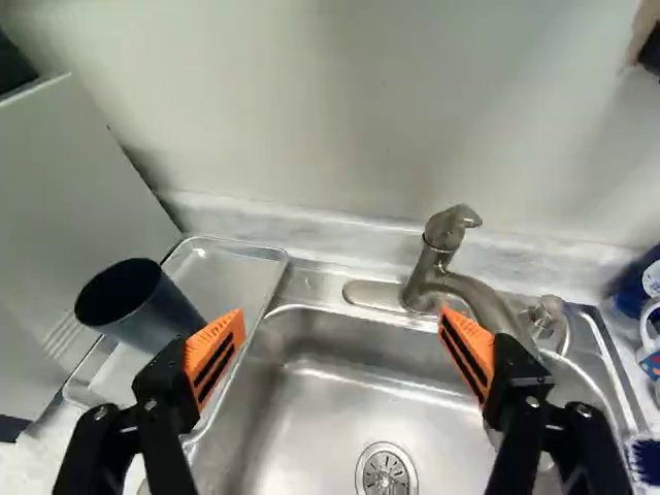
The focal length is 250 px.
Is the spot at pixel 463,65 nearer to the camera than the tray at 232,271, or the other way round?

spot at pixel 463,65

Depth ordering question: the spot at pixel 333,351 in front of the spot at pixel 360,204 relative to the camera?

No

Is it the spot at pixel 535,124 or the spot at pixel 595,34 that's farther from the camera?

spot at pixel 535,124

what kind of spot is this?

A countertop with a metal sink

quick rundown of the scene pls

A stainless steel sink with a single-handle faucet sits against a pale wall. To the left there's a dark cup lying tilted on a metal tray, and some mugs are partly visible at the right edge. Two black gripper fingers with orange tips reach in from the bottom.

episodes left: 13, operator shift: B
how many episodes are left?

There are 13 episodes left.

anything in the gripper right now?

No, there's nothing between the orange fingertips.

